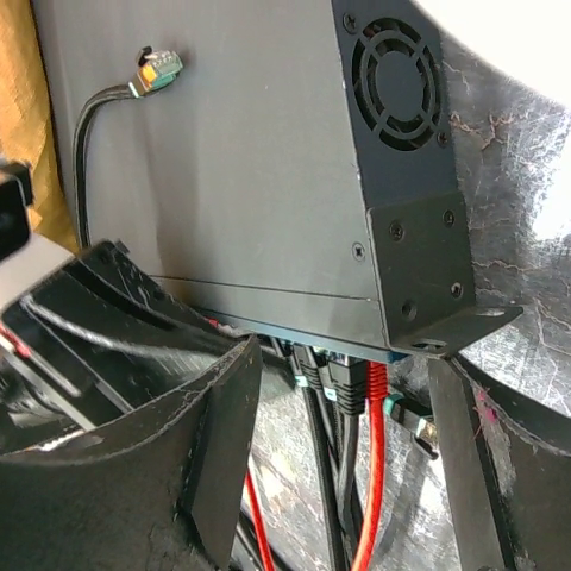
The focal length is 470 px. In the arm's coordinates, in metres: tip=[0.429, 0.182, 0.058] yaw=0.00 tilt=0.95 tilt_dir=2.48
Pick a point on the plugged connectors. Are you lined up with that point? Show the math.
Plugged connectors: pixel (328, 381)
Where the gripper would land, going straight down: (351, 348)
Gap right in the picture ≈ -0.031 m
Gap up in the picture ≈ -0.032 m
Picture right, in the arm's axes = (cos(yaw), sin(yaw)) = (cos(0.00), sin(0.00)) = (1.000, 0.000)
Picture up, in the arm's axes = (-sin(yaw), cos(yaw)) = (0.000, 1.000)
Move = gap right * picture right + gap up * picture up = -0.031 * (1.000, 0.000) + (-0.032) * (0.000, 1.000) = (-0.031, -0.032) m
Goal = tip + move = (0.429, 0.182) + (-0.031, -0.032) = (0.398, 0.150) m
Distance to move = sqrt((-0.031)^2 + (-0.032)^2) = 0.045 m
Lined up (within 0.02 m)? 0.045 >= 0.02, so no
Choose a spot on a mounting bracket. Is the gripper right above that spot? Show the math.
Mounting bracket: pixel (430, 286)
Where the gripper would land, going straight down: (351, 348)
Gap right in the picture ≈ 0.015 m
Gap up in the picture ≈ 0.021 m
Picture right, in the arm's axes = (cos(yaw), sin(yaw)) = (cos(0.00), sin(0.00)) = (1.000, 0.000)
Picture up, in the arm's axes = (-sin(yaw), cos(yaw)) = (0.000, 1.000)
Move = gap right * picture right + gap up * picture up = 0.015 * (1.000, 0.000) + 0.021 * (0.000, 1.000) = (0.015, 0.021) m
Goal = tip + move = (0.429, 0.182) + (0.015, 0.021) = (0.444, 0.203) m
Distance to move = sqrt(0.015^2 + 0.021^2) = 0.026 m
Lined up (within 0.02 m)? 0.026 >= 0.02, so no
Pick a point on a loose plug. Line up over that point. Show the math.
Loose plug: pixel (150, 69)
Where the gripper would land, going straight down: (351, 348)
Gap right in the picture ≈ -0.107 m
Gap up in the picture ≈ 0.090 m
Picture right, in the arm's axes = (cos(yaw), sin(yaw)) = (cos(0.00), sin(0.00)) = (1.000, 0.000)
Picture up, in the arm's axes = (-sin(yaw), cos(yaw)) = (0.000, 1.000)
Move = gap right * picture right + gap up * picture up = -0.107 * (1.000, 0.000) + 0.090 * (0.000, 1.000) = (-0.107, 0.090) m
Goal = tip + move = (0.429, 0.182) + (-0.107, 0.090) = (0.322, 0.272) m
Distance to move = sqrt((-0.107)^2 + 0.090^2) = 0.140 m
Lined up before the move (within 0.02 m)? 0.140 >= 0.02, so no
